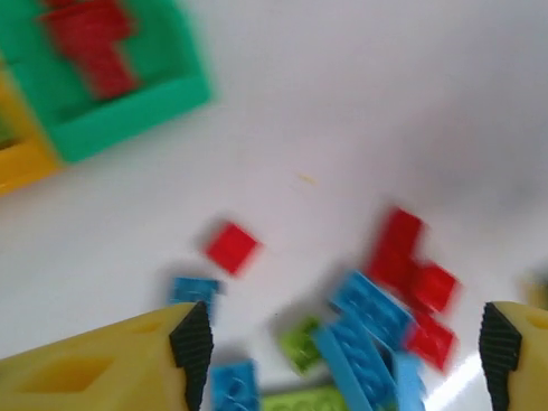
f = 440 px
To place a cup beside the blue brick @ x=388, y=323 on the side away from the lime green brick @ x=296, y=345, should it go right or left of the blue brick @ x=388, y=323 in the image?
A) right B) left
Answer: A
To crop the lime green brick @ x=296, y=345 out of this picture while leaving the blue brick @ x=388, y=323 in, which edge, right or left, should the crop come from?
A) right B) left
Answer: B
